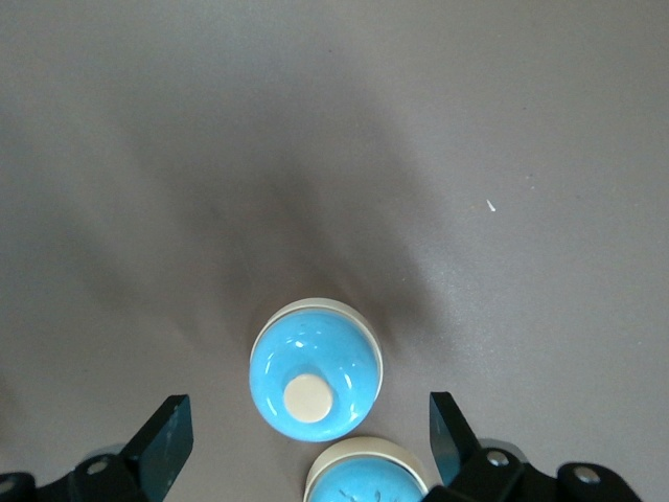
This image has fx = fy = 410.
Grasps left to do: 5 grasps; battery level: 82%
Which is more close to camera, the spot at x=314, y=369 or the point at x=64, y=269?
Answer: spot at x=314, y=369
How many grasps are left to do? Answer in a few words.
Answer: 5 grasps
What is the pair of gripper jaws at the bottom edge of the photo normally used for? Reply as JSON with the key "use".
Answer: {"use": "grasping and holding objects"}
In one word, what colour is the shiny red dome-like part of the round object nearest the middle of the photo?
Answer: Blue
Could you work out the distance between the point at x=431, y=172 and the point at x=581, y=192? Use inches. Round it. Just the number.
Answer: 3
What's the depth of the point at x=581, y=192 in this frame? Use inches. Round it. Just the number.
Answer: 7
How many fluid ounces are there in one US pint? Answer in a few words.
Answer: 16 US fluid ounces
Is the point at x=255, y=94 less than 5 inches away from where the picture was taken? (yes/no)
Answer: No.
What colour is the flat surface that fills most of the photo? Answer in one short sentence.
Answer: The surface is grey.
